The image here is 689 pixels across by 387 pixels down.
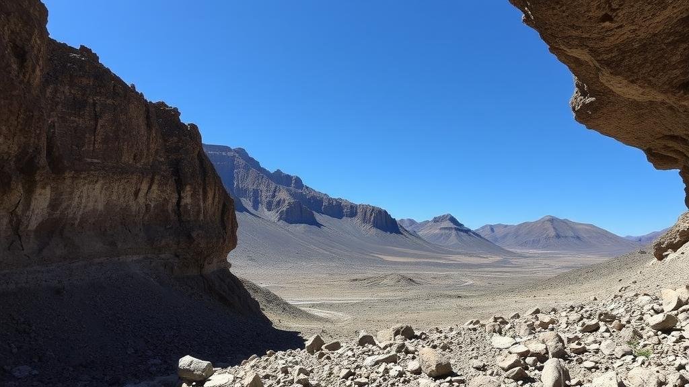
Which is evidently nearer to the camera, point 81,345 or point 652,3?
point 652,3

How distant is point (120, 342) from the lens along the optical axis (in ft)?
41.3

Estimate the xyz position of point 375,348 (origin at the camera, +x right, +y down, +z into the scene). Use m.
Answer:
(0.55, 2.76, 7.61)

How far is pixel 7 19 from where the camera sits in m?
11.6

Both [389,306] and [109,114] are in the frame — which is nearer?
[109,114]

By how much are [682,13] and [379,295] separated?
138 feet

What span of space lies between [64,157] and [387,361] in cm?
1334

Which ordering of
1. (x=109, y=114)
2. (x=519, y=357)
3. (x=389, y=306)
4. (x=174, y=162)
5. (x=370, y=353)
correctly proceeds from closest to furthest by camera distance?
(x=519, y=357) < (x=370, y=353) < (x=109, y=114) < (x=174, y=162) < (x=389, y=306)

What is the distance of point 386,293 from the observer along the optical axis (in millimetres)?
47656

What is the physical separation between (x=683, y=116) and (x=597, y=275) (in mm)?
31861

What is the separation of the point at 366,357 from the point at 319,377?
888mm

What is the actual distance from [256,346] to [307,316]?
12.3 m

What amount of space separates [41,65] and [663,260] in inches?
967

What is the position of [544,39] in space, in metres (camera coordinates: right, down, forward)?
(3.26, -2.52, 6.98)

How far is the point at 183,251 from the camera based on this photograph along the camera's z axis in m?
19.5

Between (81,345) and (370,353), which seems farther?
(81,345)

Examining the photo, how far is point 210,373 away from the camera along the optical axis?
7996 millimetres

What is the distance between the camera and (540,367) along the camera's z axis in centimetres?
528

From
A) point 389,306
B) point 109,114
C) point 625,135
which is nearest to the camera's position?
point 625,135

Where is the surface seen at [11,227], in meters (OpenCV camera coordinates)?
(-9.94, 1.02, 12.77)

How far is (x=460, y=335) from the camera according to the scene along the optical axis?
8086mm

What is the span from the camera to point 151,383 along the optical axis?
397 inches

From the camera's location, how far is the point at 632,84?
23.5 ft
